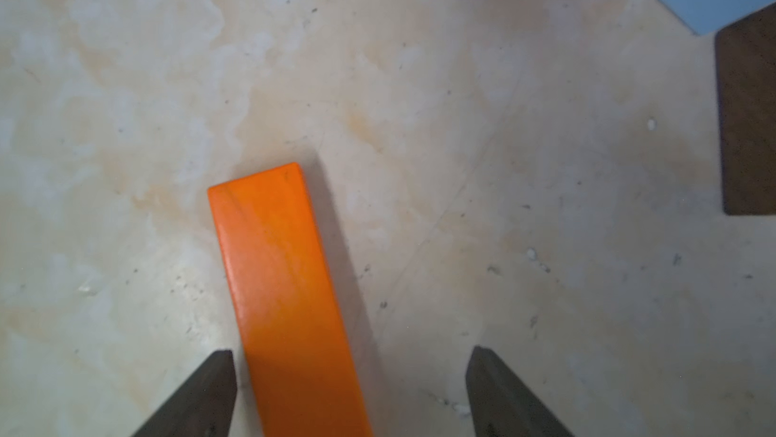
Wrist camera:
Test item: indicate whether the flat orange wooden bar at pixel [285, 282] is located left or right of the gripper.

Left

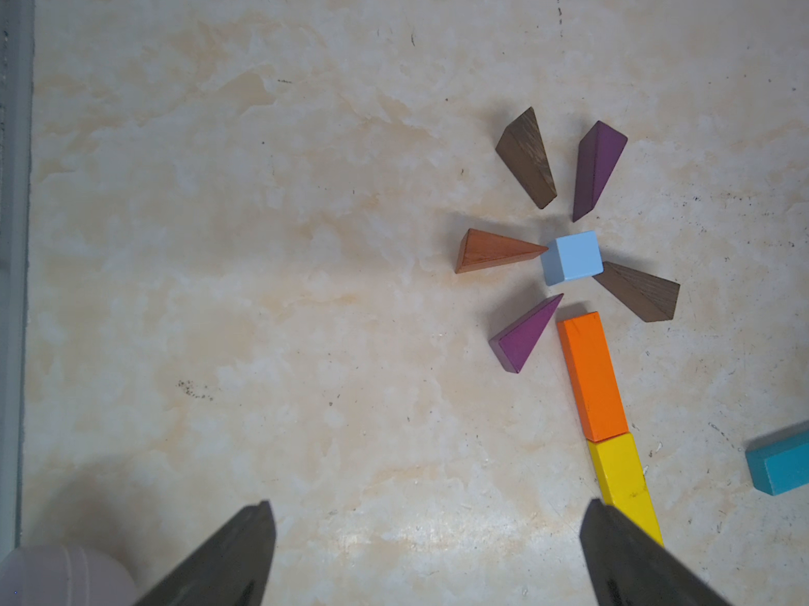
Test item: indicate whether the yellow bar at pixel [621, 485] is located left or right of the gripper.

Right

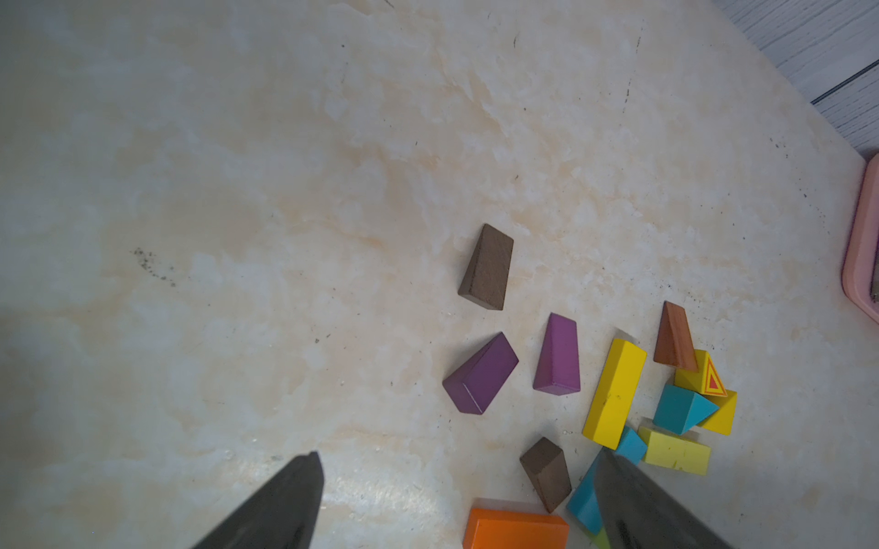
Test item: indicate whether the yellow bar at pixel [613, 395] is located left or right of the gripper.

Right

